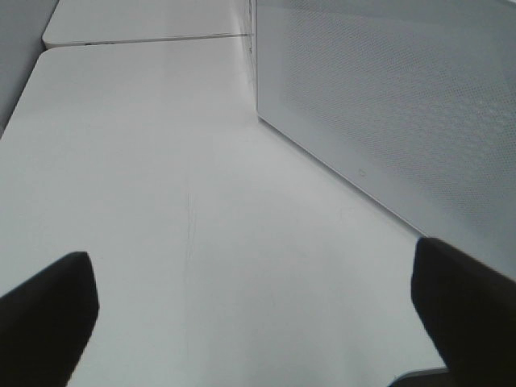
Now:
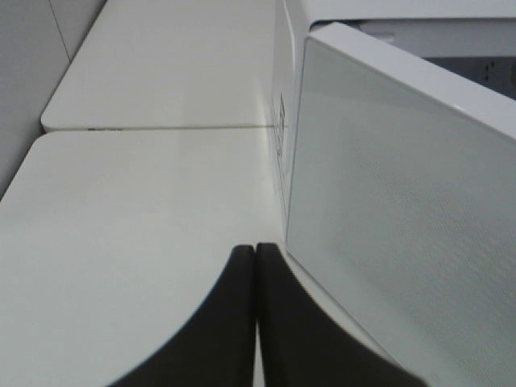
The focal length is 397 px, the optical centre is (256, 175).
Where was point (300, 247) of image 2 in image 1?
[267, 109]
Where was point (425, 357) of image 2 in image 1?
[355, 163]
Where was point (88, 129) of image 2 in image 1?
[85, 44]
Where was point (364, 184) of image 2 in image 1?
[304, 30]
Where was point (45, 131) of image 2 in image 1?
[47, 47]
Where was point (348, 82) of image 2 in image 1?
out of view
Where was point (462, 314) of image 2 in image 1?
[371, 112]
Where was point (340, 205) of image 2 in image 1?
[291, 57]
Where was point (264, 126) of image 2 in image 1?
[239, 35]
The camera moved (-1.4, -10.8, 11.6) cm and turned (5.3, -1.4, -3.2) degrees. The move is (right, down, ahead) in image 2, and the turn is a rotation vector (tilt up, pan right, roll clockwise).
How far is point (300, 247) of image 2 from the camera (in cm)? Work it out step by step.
Match in image 1: (267, 109)
Lens distortion: small
Corrected for the turn = (267, 109) rotated by (-5.3, 1.4, 3.2) degrees = (279, 147)
Parallax in y = 147 - 247 = -100 px
Pixels from centre = 147 - 175 = -28 px
Depth = (focal length * move down - pixels from centre * move ahead) / parallax = (397 * (-10.8) - (-28) * 11.6) / (-100) = (-4287.6 - (-324.8)) / (-100) = -3962.8 / (-100) = 39.6 cm
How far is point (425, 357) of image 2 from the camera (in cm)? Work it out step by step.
Match in image 1: (355, 163)
Lens distortion: small
Corrected for the turn = (355, 163) rotated by (-5.3, 1.4, 3.2) degrees = (365, 206)
Parallax in y = 206 - 357 = -151 px
Pixels from centre = 206 - 175 = 31 px
Depth = (focal length * move down - pixels from centre * move ahead) / parallax = (397 * (-10.8) - 31 * 11.6) / (-151) = (-4287.6 - 359.6) / (-151) = -4647.2 / (-151) = 30.8 cm
